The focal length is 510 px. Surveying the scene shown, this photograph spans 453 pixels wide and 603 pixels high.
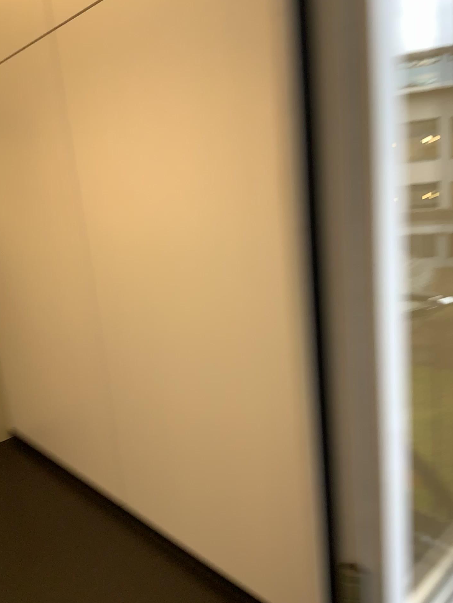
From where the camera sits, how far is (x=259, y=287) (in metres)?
1.47

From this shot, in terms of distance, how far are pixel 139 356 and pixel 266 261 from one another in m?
0.86

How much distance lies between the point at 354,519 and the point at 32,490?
2.66m

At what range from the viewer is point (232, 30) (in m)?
1.34

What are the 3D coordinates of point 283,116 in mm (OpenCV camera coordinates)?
(125, -412, 1126)

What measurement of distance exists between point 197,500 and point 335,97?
1841mm

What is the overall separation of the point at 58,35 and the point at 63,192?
2.02 ft

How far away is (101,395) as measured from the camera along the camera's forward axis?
7.80 feet

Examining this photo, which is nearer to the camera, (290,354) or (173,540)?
(290,354)

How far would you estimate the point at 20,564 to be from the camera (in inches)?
84.9

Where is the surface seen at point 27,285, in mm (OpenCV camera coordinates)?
(-1074, -86, 2741)

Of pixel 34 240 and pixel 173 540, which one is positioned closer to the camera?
pixel 173 540

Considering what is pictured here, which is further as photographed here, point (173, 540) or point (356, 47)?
point (173, 540)

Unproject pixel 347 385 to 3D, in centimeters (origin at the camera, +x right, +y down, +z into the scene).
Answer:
(11, 8, 45)

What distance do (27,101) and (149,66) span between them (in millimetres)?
934

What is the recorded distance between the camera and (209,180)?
60.5 inches

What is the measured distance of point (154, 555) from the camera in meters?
2.16

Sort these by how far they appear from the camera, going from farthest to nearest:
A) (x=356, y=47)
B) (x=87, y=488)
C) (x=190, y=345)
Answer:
1. (x=87, y=488)
2. (x=190, y=345)
3. (x=356, y=47)

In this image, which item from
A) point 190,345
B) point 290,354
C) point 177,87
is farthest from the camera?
point 190,345

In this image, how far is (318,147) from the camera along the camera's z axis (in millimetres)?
431

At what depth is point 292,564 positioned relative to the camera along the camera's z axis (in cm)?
165

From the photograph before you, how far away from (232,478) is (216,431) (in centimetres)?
17

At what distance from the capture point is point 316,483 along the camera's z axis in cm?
142
